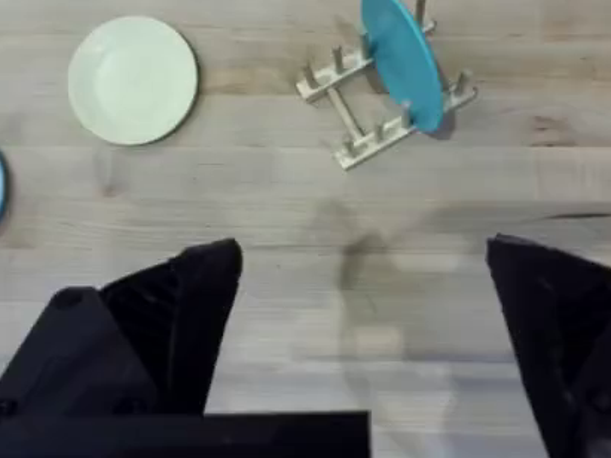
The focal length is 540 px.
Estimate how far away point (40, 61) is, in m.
0.487
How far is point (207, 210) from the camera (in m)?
0.468
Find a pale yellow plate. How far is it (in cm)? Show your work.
Location: (134, 69)
Opposite edges: (69, 81), (196, 81)
Span in the image = 196 - 69 = 127 px
Real span ≈ 11.4 cm
Distance = focal length * real span / span in the image = 540 * 11.4 / 127 = 48.5 cm
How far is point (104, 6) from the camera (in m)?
0.488
